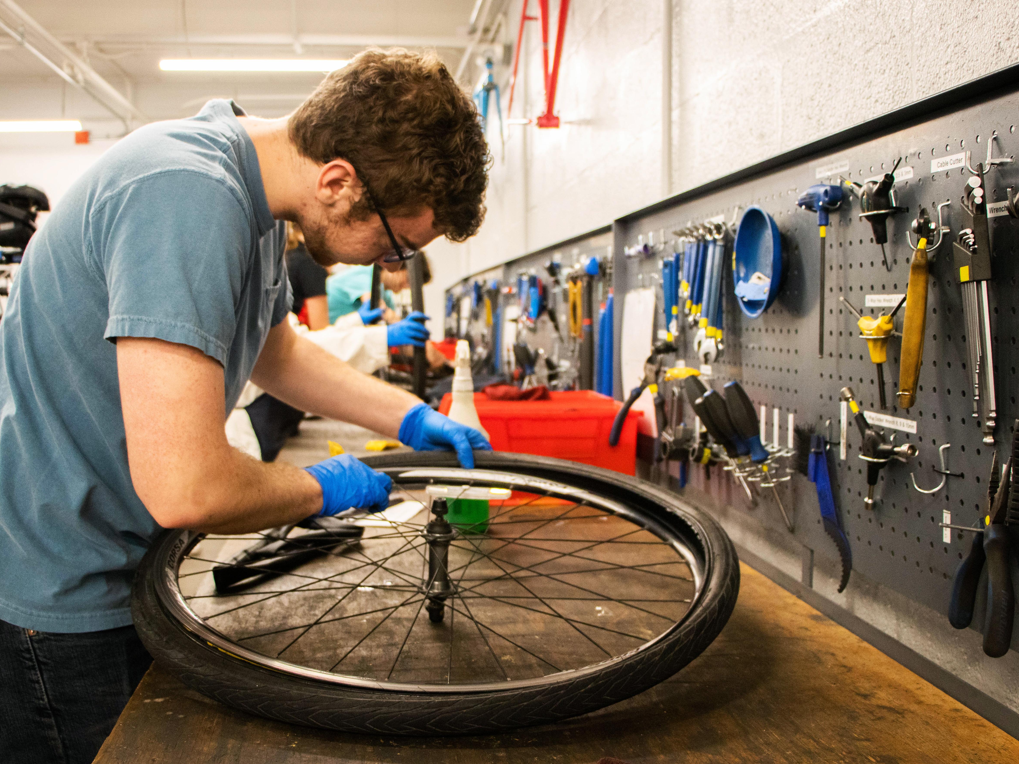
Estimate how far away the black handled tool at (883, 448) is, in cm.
92.4
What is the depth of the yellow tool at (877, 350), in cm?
89.1
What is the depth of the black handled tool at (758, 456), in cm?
120.0
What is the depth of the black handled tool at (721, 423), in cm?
122.2
